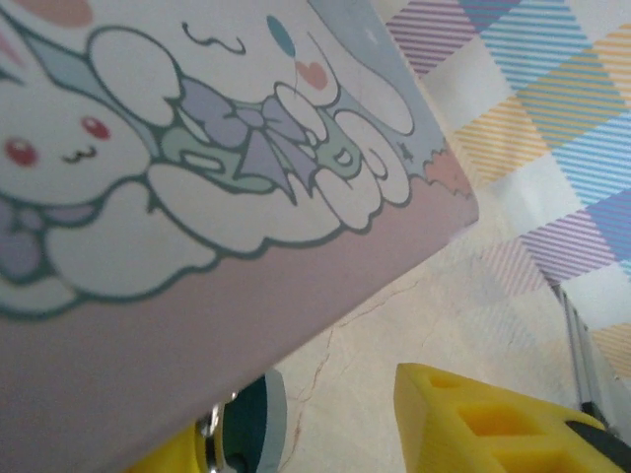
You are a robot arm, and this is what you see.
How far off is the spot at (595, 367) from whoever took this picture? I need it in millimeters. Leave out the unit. 487
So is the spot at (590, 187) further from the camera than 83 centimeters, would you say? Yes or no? no
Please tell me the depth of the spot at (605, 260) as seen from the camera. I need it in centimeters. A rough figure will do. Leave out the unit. 51
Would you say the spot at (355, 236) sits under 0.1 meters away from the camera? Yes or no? yes
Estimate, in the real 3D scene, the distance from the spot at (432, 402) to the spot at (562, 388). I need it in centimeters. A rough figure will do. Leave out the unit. 36
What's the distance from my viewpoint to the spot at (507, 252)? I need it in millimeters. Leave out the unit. 414
